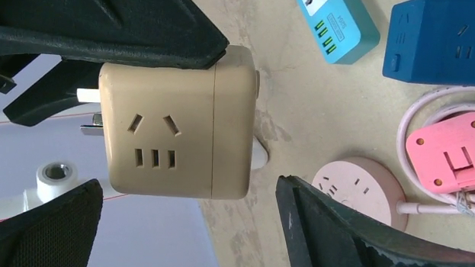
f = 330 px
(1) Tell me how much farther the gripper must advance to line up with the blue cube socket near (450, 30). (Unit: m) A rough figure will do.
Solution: 0.11 m
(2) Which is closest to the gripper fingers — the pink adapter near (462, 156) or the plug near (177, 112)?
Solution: the plug
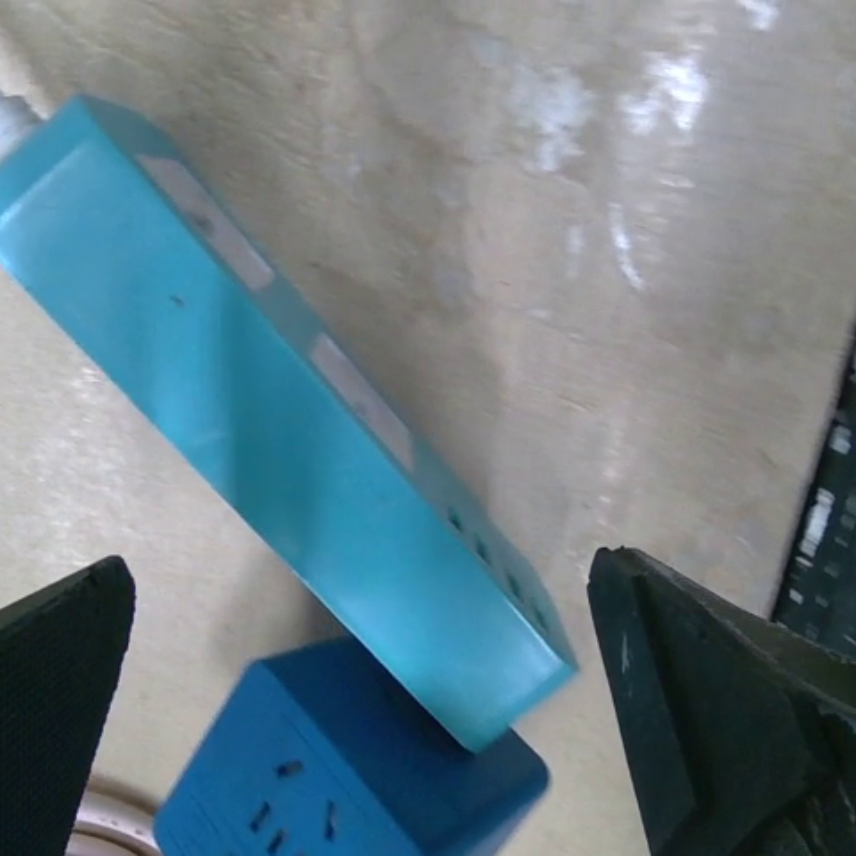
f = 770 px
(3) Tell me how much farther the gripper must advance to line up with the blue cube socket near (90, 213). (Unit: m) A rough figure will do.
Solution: 0.04 m
